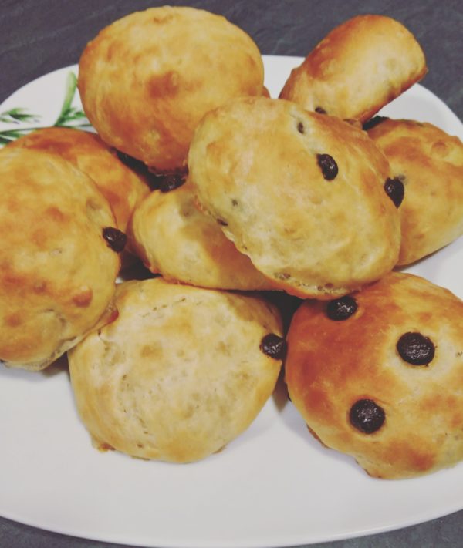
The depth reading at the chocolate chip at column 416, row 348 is 11.9 inches.
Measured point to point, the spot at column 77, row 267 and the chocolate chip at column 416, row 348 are 4.7 inches apart.
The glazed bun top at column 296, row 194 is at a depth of 11.2 inches.
